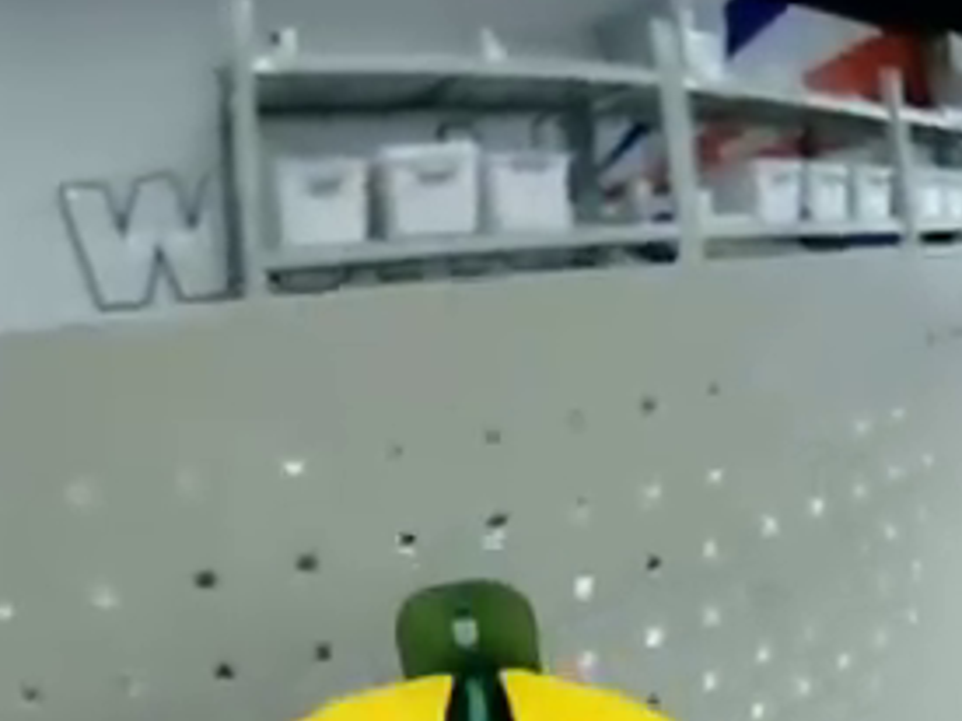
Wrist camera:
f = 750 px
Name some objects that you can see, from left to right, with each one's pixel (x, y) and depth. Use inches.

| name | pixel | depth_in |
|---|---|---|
| gray metal shelf | [295, 85] | 85.3 |
| white storage bin | [320, 201] | 80.9 |
| white storage bin | [421, 190] | 83.7 |
| white storage bin | [522, 190] | 92.4 |
| white storage bin | [753, 190] | 111.9 |
| white storage bin | [827, 183] | 113.4 |
| white storage bin | [869, 187] | 116.1 |
| white storage bin | [932, 187] | 124.3 |

